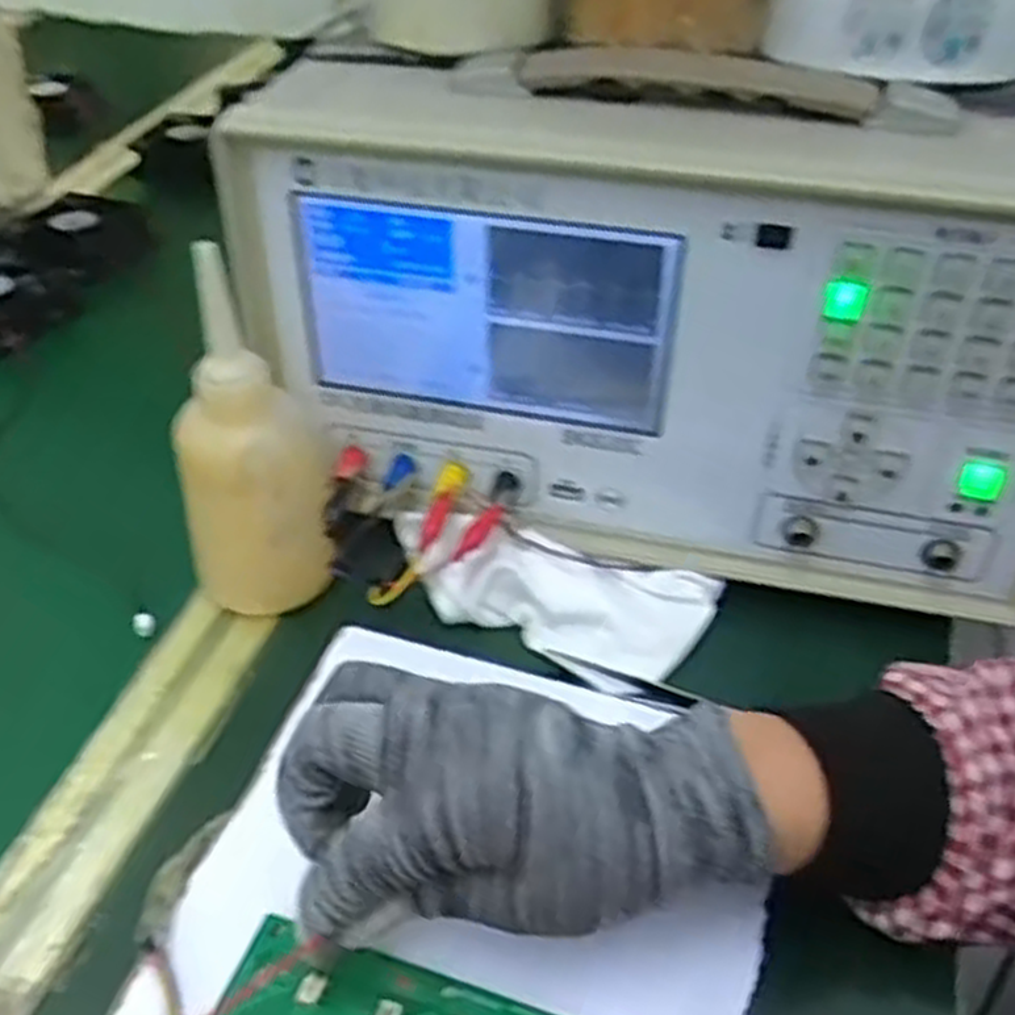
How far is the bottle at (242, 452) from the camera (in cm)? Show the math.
Edge pixels: (206, 239), (275, 617)
Actual size ≈ 16.5 cm
Apparent size = √((275 - 206)² + (617 - 239)²) = 384 px
Focal length ≈ 1040 px
Distance = focal length · actual size / apparent size = 1040 · 16.5 / 384 = 44.7 cm
